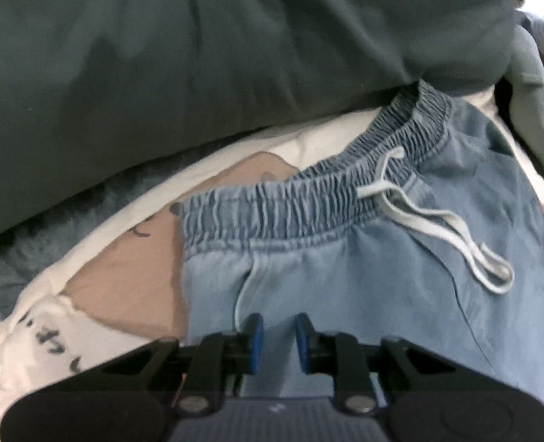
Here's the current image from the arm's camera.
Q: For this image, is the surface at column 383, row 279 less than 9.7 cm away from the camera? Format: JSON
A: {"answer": false}
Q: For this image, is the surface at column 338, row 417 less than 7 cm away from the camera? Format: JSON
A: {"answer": true}
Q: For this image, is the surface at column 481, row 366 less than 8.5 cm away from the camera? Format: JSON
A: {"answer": false}
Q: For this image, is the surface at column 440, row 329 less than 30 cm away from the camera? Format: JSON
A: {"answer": true}
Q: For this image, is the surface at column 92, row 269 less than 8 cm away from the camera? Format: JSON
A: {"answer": false}
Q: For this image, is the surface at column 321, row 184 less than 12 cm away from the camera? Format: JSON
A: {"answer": false}
